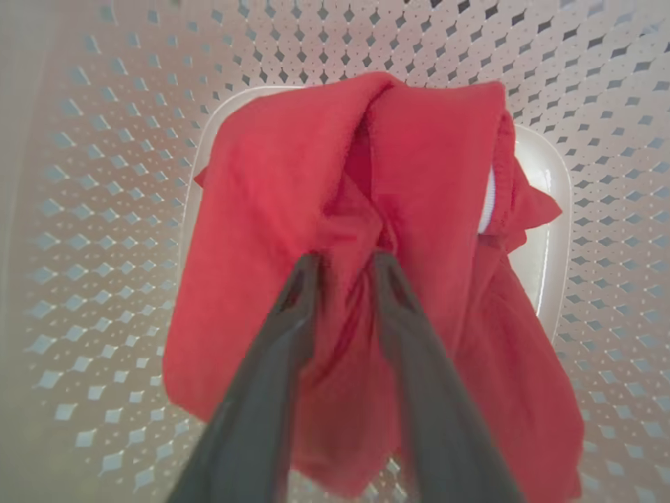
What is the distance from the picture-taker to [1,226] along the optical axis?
119 millimetres

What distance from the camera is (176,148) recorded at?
7.78 inches

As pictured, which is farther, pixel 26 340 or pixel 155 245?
pixel 155 245

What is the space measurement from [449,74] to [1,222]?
0.210 meters

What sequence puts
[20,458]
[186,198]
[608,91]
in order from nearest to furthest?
[20,458] → [608,91] → [186,198]

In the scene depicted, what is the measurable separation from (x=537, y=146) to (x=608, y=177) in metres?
0.046

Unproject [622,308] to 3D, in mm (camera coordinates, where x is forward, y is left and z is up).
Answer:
(181, -163, -33)

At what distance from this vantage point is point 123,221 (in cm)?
17.3

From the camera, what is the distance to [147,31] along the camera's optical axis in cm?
14.7

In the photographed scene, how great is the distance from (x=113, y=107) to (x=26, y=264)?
7.2 centimetres

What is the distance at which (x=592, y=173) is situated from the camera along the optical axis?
199 mm

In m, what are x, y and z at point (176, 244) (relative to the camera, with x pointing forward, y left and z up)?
(0.212, 0.096, 0.004)

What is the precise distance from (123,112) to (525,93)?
205 millimetres

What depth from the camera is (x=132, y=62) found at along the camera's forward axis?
0.488 feet

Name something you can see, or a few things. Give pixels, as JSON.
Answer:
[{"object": "clothes", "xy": [258, 210]}]

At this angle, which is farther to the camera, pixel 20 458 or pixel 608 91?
pixel 608 91

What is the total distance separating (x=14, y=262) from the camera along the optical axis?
0.125 metres

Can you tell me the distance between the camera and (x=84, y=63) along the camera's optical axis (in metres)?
0.131
